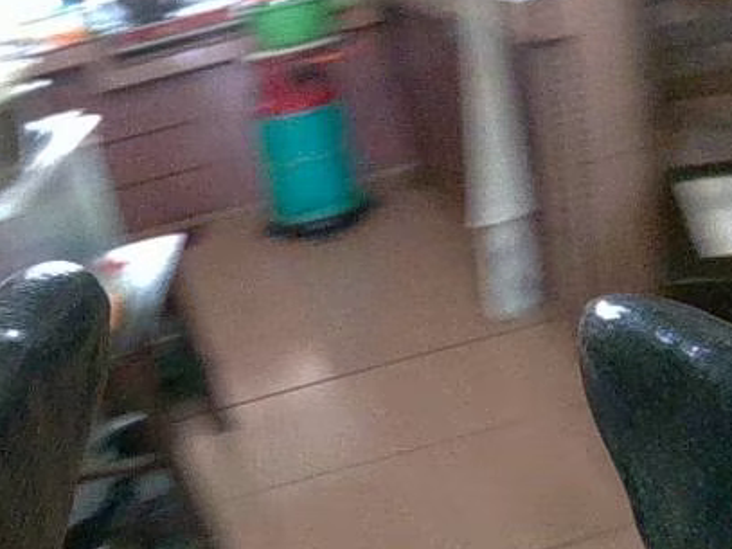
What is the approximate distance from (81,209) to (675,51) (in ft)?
2.821

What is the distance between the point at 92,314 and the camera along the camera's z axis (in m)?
0.091

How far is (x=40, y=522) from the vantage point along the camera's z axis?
0.243 ft

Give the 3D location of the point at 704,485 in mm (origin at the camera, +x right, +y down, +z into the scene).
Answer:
(34, 21, 78)

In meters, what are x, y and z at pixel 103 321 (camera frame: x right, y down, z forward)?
(-0.035, 0.006, 0.096)

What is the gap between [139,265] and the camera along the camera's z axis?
1120 mm

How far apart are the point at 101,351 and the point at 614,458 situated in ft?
0.226

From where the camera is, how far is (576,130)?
3.665 feet

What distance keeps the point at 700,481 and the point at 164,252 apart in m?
1.128

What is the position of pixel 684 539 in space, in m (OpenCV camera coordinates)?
(0.034, 0.028, 0.082)

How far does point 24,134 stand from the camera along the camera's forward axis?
2.891ft

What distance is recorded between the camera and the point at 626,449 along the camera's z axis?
0.094 meters

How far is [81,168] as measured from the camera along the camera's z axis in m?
1.057

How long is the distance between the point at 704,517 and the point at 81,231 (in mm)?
1044

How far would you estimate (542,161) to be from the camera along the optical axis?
1.236m

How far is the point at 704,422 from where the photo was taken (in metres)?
0.077

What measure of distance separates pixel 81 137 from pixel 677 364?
1105 mm

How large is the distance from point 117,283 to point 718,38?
0.910 m
